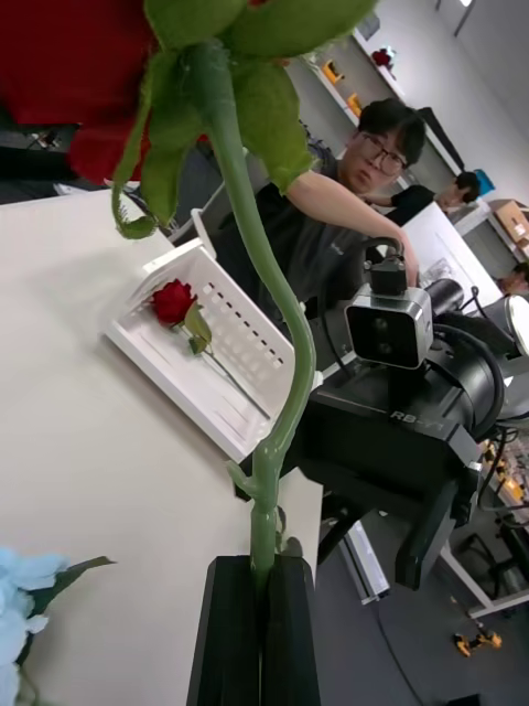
10 cm wide hole, the red flower @ (171, 305) pass or not
Yes
Quick one: depth of the red flower @ (171, 305)? Report lengths in centimeters.
About 71.7 cm
